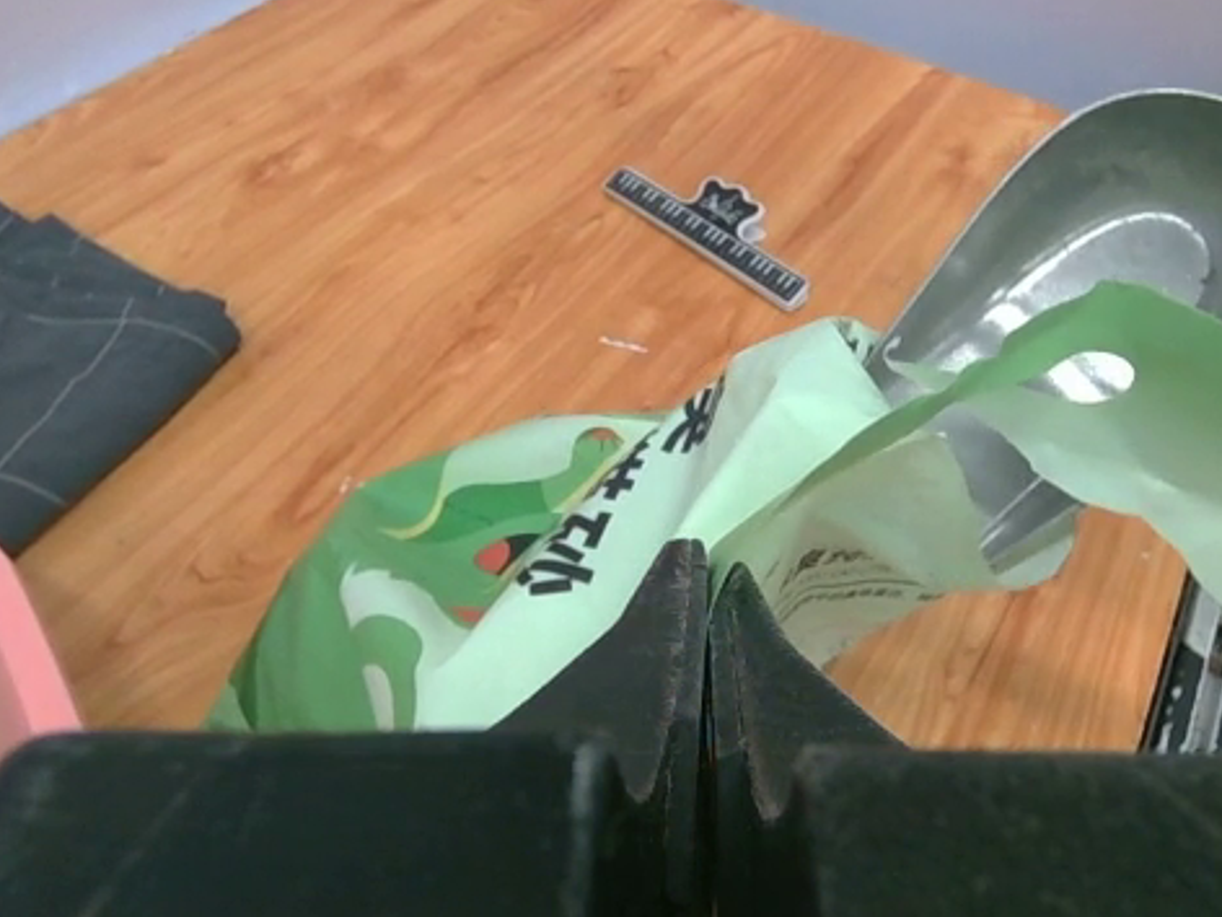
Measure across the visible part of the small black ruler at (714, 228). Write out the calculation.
Physical size ≈ 4.7 cm
Opposite edges: (699, 252), (742, 187)
Size in the image = sqrt((742 - 699)^2 + (252 - 187)^2) = 78 px
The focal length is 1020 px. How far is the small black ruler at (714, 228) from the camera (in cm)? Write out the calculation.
Distance from the camera = focal length * physical size / size in the image = 1020 * 4.7 / 78 = 61.5 cm
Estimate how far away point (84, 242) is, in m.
0.536
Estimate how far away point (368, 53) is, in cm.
69.7
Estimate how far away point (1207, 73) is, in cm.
70.2
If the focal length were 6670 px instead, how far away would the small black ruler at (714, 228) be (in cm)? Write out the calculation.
Distance from the camera = focal length * physical size / size in the image = 6670 * 4.7 / 78 = 401.9 cm
